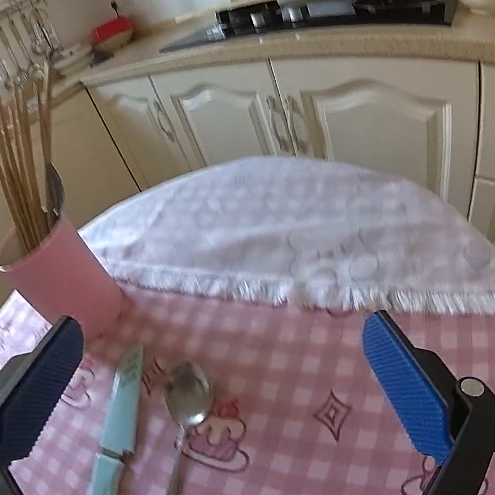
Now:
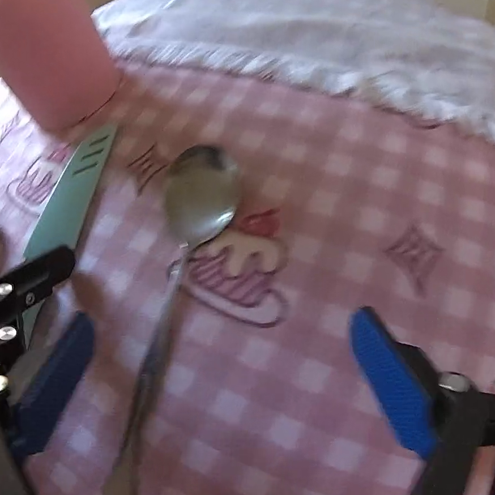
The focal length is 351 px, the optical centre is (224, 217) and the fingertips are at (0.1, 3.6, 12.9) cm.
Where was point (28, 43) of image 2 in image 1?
[53, 288]
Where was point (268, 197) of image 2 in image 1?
[232, 392]
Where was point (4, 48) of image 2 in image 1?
[35, 289]
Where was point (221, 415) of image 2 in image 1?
out of view
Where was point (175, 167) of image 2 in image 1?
[171, 378]
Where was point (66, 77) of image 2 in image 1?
[84, 308]
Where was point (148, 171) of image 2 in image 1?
[153, 378]
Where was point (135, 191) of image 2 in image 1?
[146, 392]
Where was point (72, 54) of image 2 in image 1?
[85, 292]
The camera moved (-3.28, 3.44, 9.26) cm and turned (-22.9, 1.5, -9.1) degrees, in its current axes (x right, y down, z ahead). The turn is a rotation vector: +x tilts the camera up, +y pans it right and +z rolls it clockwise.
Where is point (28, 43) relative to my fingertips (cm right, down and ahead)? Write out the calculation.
Match in image 1: (53, 288)
Lens distortion: too large to triangulate
Depth by eye ~ 16.7 cm
Right of the camera ~ -11.8 cm
Down from the camera ~ -10.4 cm
From the fingertips = (right, down, depth) - fingertips = (-11.8, -10.4, 16.7) - (0.1, 3.6, 12.9) = (-11.9, -14.0, 3.8) cm
If I closed now, would that point be between the fingertips? no
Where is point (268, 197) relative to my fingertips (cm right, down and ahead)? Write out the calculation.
Match in image 1: (232, 392)
Lens distortion: significant, but it mostly cancels in the depth
With the camera's turn undone = (232, 392) rotated by (22.9, -1.5, 9.1) degrees = (208, 238)
Parallax in x = 208 - 268 = -60 px
Pixels from centre = 208 - 224 = -16 px
Depth = (focal length * move right - pixels from centre * move ahead) / parallax = (351 * (-3.28) - (-16) * 9.26) / (-60) = (-1151.28 - (-148.16)) / (-60) = -1003.12 / (-60) = 16.7 cm
Right of the camera = (x - centre x) * depth / focal length = (268 - 224) * 16.7 / 351 = 2.1 cm
Down from the camera = (y - centre y) * depth / focal length = (197 - 217) * 16.7 / 351 = -1.0 cm
From the fingertips = (right, down, depth) - fingertips = (2.1, -1.0, 16.7) - (0.1, 3.6, 12.9) = (2.0, -4.6, 3.8) cm
If I closed now, would that point be between the fingertips? no
